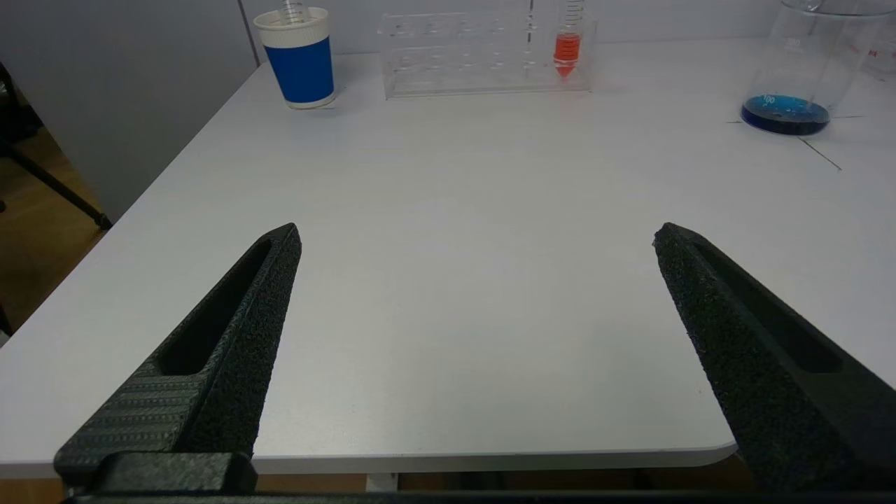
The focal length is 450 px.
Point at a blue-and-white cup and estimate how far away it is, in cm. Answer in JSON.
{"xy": [302, 59], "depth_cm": 48.7}
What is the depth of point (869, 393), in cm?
6.9
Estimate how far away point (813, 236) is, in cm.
31.5
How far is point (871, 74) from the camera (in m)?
0.508
